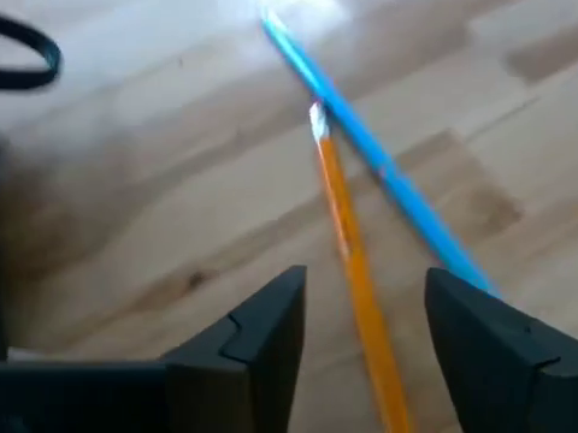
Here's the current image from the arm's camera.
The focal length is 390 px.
<question>side-to-side offset of the blue pencil seen at 431,227 from fingertips
Tell me briefly.</question>
<answer>2.1 cm to the right, more or less.</answer>
<question>How much should the hand move in the plane normal to the approach direction to point right at the orange pencil seen at 375,336? Reply in plain English.</question>
<answer>0.1 cm to the right and 1.8 cm down in the end effector's frame.</answer>
<question>Tool tip moves 1 cm along its heading. Still short of the blue pencil seen at 431,227 afterwards? Reply YES or NO.</question>
<answer>YES</answer>
